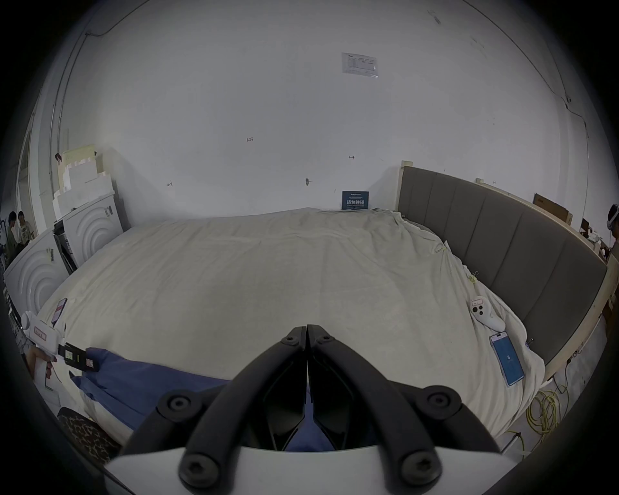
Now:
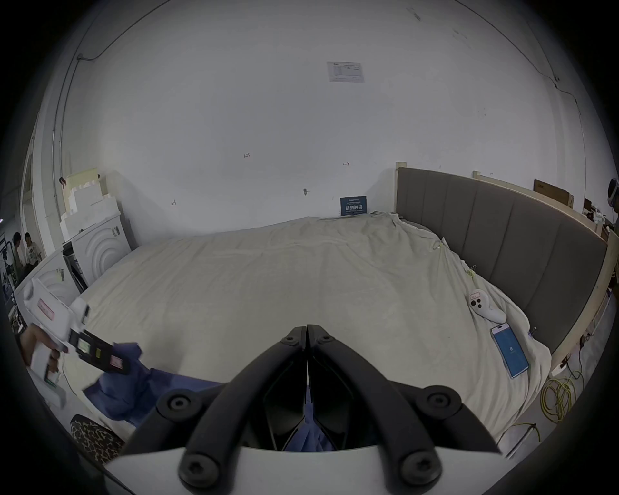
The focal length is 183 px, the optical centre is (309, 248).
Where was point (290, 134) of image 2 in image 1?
[297, 122]
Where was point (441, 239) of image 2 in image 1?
[444, 242]
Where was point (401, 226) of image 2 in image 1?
[404, 225]
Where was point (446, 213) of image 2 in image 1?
[450, 216]
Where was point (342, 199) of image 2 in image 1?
[344, 193]
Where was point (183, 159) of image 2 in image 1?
[184, 140]
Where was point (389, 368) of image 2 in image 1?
[390, 369]
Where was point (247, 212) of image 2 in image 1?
[246, 198]
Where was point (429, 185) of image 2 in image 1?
[435, 187]
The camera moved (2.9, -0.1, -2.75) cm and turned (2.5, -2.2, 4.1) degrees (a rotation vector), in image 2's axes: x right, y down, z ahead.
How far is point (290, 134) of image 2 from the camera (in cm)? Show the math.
Same point in image 1: (297, 122)
Lens distortion: too large to triangulate
Depth ≈ 96.3 cm
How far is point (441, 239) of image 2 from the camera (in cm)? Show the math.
Same point in image 1: (444, 242)
Lens distortion: too large to triangulate
Depth ≈ 63.4 cm
